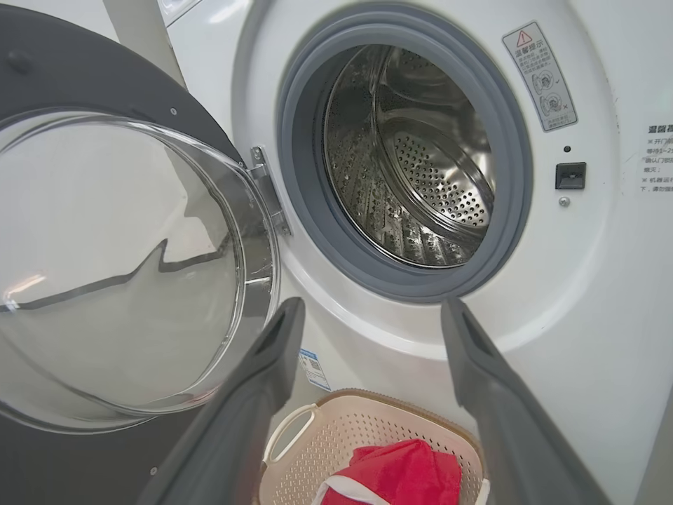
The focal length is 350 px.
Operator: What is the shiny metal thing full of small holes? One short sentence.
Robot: It is the drum of a washing machine.
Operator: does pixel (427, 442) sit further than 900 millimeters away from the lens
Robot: no
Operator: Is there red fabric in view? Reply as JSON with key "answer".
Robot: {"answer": "yes"}
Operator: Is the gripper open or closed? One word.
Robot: Open
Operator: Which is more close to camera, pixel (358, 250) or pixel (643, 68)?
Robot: pixel (643, 68)
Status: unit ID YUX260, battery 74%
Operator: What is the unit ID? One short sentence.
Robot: The unit ID is YUX260.
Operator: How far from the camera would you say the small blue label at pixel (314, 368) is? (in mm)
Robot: 654 millimeters
